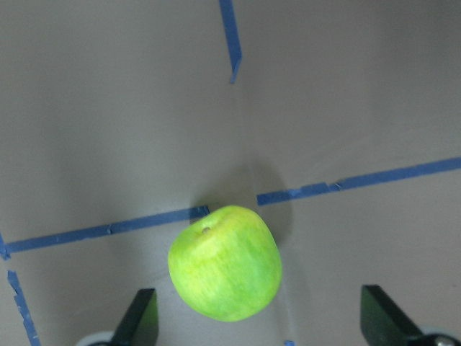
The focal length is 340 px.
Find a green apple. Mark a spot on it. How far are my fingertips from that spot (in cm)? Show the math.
Where the fingertips would meet: pixel (256, 293), depth ≈ 16.0 cm
Green apple: pixel (225, 263), depth ≈ 23.4 cm
Forward = object depth - fingertip depth = 23.4 - 16.0 = 7.4 cm
Right of the fingertips ≈ -1.7 cm
Down from the fingertips ≈ 0.6 cm
Distance = √(forward² + right² + down²) = √(7.4² + (-1.7)² + 0.6²) = 7.6 cm
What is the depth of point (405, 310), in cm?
29.9
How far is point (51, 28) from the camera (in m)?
0.27
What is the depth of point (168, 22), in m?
0.26
